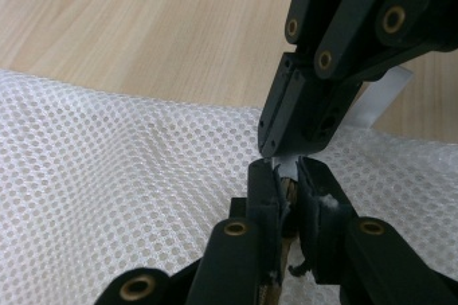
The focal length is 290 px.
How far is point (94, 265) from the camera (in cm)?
11.2
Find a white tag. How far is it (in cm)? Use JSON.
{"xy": [379, 101], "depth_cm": 11.7}
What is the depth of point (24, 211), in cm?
12.5
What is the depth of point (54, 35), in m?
0.171
